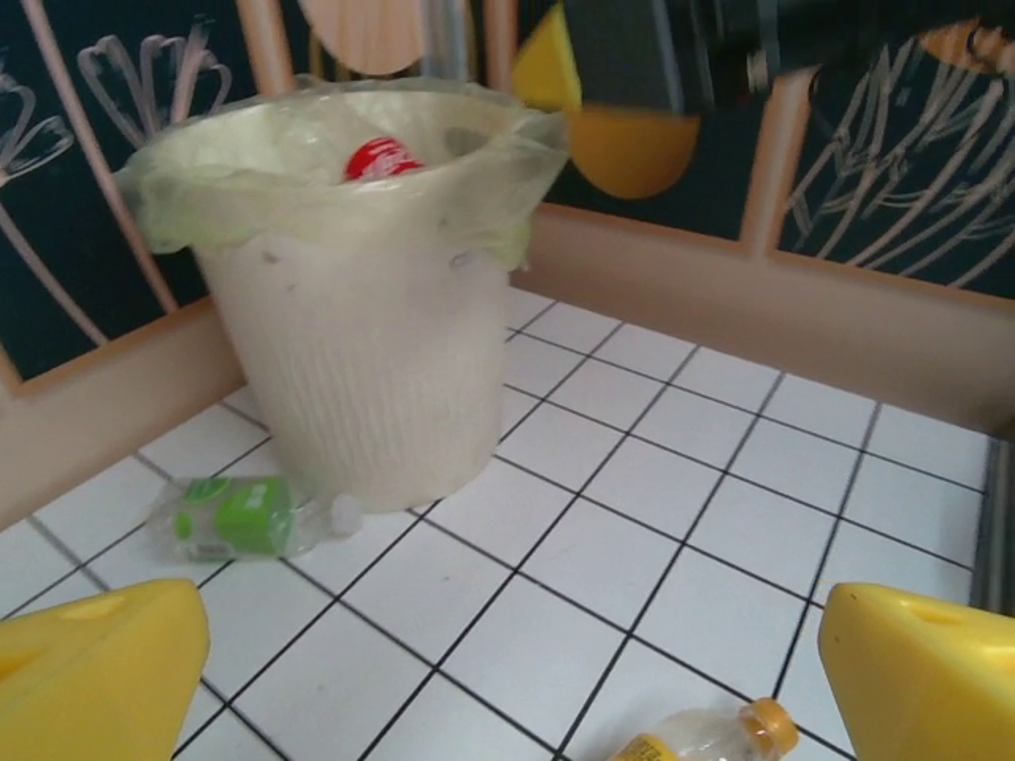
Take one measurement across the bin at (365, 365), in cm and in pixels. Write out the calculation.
Real span ~ 38.7 cm
Edges: (333, 84), (376, 515)
Apparent span = sqrt((376 - 333)**2 + (515 - 84)**2) = 433 px
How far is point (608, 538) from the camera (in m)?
0.526
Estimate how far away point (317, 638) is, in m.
0.458
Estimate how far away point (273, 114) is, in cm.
54.3
